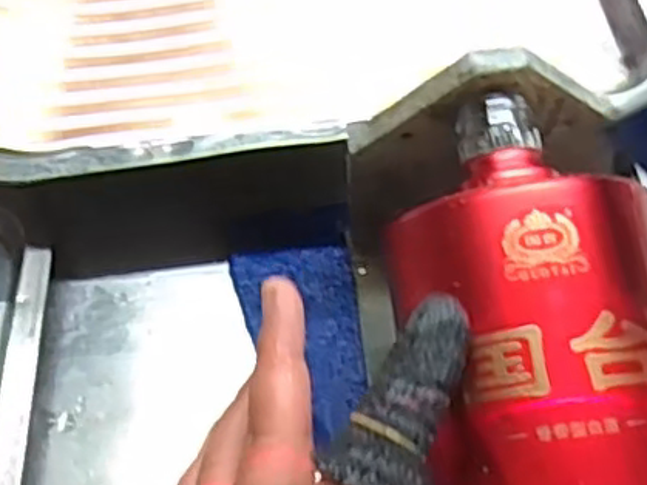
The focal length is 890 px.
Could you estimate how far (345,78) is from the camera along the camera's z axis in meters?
0.402

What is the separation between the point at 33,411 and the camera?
35.8cm

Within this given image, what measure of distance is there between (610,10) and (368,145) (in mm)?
151

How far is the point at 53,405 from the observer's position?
367mm

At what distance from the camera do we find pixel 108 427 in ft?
1.201

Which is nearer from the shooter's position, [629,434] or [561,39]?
[629,434]

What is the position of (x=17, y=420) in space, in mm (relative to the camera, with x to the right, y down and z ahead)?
(-119, 69, 351)

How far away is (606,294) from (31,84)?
0.254 metres

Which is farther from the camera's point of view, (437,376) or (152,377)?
(152,377)

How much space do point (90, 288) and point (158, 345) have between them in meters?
0.042

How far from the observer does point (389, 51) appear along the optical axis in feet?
1.345

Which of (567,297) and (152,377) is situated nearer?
(567,297)

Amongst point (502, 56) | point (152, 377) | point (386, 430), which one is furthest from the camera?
point (152, 377)

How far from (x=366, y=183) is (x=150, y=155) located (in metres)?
0.089

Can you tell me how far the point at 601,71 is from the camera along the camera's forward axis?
1.250 ft

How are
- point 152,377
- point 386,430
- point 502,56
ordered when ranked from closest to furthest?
point 386,430 → point 502,56 → point 152,377

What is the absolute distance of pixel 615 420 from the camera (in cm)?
22.7

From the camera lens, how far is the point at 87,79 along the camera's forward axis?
0.381 metres

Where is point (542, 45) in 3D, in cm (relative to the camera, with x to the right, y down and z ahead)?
(9.9, -8.9, 39.7)

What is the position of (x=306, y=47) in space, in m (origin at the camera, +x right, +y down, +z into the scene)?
(-0.008, -0.091, 0.410)

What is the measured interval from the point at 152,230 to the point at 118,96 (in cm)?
6.3

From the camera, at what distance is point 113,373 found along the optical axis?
37.8 centimetres

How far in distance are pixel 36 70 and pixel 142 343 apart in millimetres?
126
